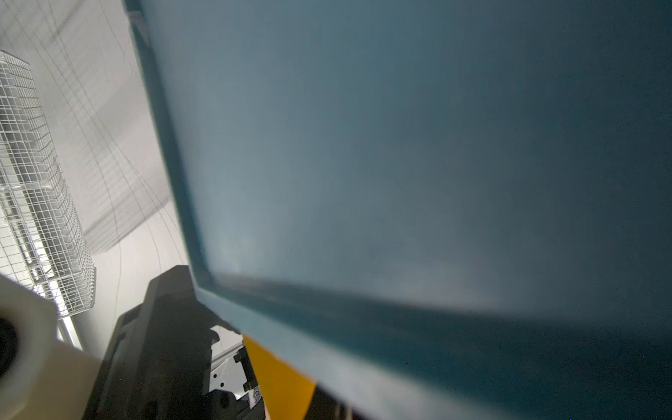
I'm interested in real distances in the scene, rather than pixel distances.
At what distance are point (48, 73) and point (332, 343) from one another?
0.665 metres

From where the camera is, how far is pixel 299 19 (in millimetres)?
39

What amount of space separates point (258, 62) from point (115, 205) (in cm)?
67.4

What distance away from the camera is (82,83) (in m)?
0.453

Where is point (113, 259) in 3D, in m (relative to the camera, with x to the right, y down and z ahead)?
(-0.506, 0.104, 0.565)

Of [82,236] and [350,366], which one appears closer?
[350,366]

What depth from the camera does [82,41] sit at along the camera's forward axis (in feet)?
1.441

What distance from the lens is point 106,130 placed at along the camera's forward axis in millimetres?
491

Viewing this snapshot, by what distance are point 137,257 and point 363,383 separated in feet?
2.366

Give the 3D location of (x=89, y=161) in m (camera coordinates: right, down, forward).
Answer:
(-0.488, -0.090, 0.490)

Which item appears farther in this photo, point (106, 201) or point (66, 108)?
point (106, 201)

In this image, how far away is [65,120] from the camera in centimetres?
45.5

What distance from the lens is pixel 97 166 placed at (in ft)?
1.638

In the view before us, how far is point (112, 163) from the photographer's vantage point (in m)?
0.512

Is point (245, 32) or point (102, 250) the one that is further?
point (102, 250)

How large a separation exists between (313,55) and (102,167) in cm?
66.4

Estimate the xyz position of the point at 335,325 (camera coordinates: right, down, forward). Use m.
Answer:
(0.000, 0.026, 0.061)

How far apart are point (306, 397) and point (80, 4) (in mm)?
670

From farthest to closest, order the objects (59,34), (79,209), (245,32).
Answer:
(79,209) > (59,34) > (245,32)

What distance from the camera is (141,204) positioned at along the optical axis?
1.848ft

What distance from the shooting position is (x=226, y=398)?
0.426ft

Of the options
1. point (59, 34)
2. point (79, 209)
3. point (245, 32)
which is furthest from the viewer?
point (79, 209)

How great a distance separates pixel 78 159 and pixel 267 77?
2.151 feet
